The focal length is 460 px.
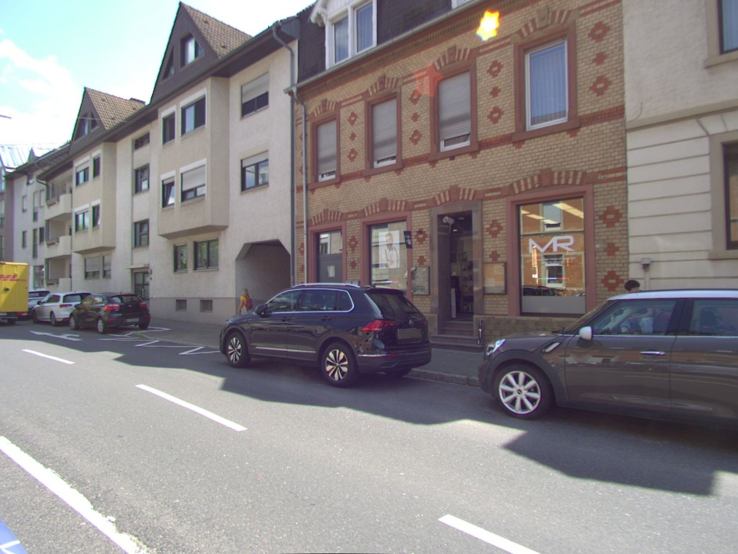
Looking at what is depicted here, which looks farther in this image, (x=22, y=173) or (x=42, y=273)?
(x=42, y=273)

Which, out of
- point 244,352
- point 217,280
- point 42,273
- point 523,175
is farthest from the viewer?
point 42,273

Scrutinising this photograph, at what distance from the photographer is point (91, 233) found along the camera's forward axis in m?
25.4

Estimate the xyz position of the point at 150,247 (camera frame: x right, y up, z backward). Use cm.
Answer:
(-1070, 141, -2187)

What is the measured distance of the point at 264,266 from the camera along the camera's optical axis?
721 inches

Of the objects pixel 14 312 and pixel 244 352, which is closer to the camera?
pixel 244 352

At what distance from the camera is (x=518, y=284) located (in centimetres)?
1039

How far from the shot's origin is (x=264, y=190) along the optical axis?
725 inches

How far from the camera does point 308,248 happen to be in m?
14.5

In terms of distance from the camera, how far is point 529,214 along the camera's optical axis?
34.7ft

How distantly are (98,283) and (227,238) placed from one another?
13558 millimetres

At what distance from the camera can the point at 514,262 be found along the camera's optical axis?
34.0 feet

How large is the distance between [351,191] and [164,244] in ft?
36.5

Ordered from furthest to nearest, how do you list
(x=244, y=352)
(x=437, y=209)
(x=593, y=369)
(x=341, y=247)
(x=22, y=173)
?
(x=22, y=173), (x=341, y=247), (x=437, y=209), (x=244, y=352), (x=593, y=369)

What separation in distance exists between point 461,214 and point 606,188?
3.06 meters

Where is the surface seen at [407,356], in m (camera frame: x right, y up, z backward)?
(0.61, -1.22, -7.35)

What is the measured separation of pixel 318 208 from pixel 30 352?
9.19 m

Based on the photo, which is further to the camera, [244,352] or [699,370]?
[244,352]

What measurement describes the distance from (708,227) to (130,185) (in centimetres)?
2424

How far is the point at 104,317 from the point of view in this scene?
15.6 meters

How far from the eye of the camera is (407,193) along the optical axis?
12154 mm

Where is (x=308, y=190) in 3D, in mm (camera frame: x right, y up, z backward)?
(-1927, 2661, -14528)

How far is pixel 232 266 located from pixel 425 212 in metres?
8.73
